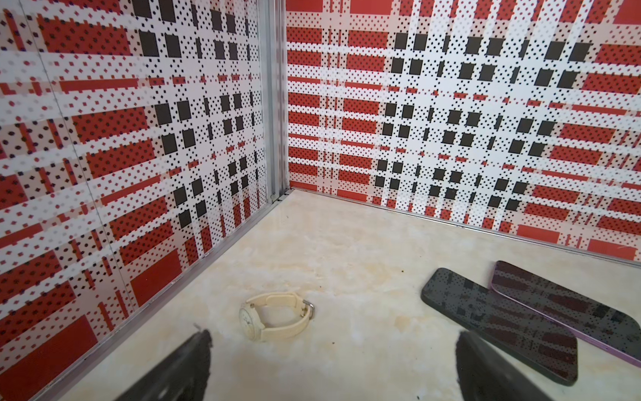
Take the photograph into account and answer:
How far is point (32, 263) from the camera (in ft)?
0.768

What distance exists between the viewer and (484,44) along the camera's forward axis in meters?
0.380

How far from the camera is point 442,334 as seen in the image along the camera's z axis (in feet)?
0.864

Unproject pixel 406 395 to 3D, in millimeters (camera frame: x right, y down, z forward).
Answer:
(74, 155, 213)

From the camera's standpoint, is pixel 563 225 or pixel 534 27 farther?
pixel 563 225

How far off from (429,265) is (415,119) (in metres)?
0.248

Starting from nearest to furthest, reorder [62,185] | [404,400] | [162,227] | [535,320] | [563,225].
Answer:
1. [404,400]
2. [62,185]
3. [535,320]
4. [162,227]
5. [563,225]

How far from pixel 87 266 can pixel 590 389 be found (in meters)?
0.495

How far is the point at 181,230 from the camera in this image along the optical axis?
0.379 m

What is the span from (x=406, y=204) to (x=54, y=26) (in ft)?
1.718

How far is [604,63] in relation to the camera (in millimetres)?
341

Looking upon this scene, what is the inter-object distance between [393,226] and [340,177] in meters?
0.167

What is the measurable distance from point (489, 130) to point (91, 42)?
53.1 centimetres

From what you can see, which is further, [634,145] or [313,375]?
[634,145]

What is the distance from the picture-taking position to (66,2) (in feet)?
0.734

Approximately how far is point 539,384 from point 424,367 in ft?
0.337

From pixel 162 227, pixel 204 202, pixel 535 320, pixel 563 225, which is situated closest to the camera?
pixel 535 320

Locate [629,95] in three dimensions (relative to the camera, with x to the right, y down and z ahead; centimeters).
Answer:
(44.8, -14.2, 34.5)

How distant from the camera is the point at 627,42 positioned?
1.065 feet

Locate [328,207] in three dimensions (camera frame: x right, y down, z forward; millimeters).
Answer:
(18, 13, 484)

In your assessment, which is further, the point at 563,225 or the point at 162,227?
the point at 563,225

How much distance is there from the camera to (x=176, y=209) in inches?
14.22

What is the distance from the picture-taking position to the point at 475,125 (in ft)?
1.409
